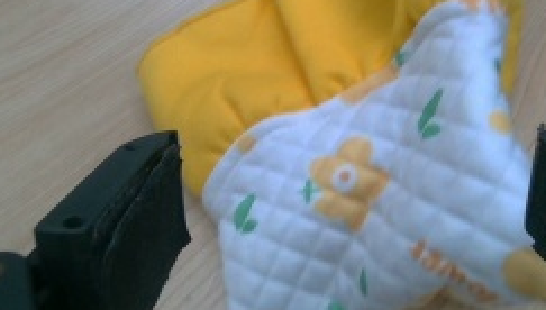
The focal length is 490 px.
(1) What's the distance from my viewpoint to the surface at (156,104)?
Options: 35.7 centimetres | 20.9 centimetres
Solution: 20.9 centimetres
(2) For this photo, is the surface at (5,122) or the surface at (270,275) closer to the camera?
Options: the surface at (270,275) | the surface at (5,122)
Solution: the surface at (270,275)
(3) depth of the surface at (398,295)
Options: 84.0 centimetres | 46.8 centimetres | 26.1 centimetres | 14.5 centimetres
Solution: 14.5 centimetres
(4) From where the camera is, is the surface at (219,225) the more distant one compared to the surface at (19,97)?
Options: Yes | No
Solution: No
